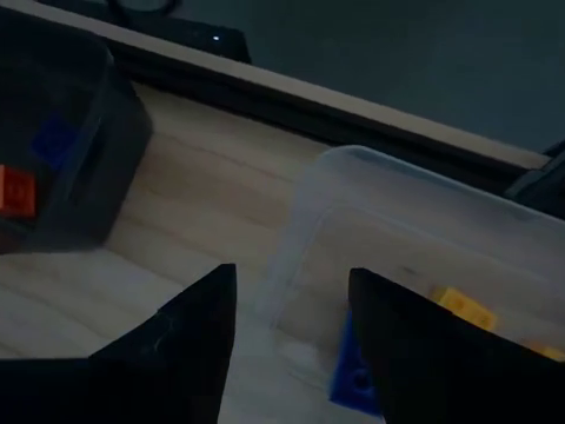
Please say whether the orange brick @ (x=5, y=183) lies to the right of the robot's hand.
no
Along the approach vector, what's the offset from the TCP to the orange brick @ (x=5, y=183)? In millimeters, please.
164 mm
